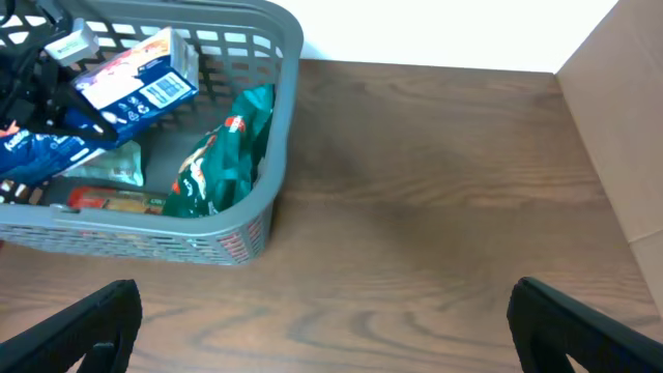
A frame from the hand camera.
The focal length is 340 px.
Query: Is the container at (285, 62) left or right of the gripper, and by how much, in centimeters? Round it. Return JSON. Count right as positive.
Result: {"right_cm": -5}
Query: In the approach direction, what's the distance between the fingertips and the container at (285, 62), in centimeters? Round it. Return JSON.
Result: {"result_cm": 30}
